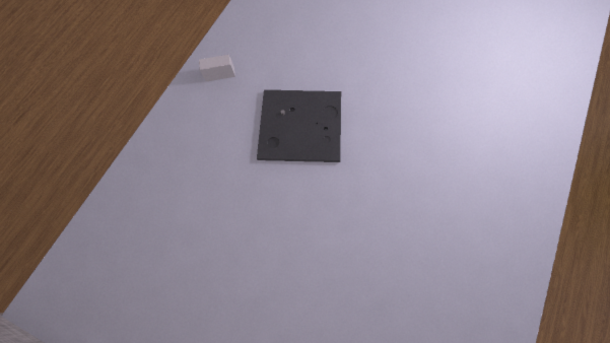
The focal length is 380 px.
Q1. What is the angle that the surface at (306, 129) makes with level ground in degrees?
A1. 0

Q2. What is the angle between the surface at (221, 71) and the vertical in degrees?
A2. 1

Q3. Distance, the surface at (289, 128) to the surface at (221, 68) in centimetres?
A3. 20.2

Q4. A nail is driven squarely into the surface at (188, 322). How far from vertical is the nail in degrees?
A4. 0

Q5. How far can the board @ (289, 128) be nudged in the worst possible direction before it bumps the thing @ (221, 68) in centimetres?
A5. 8.0

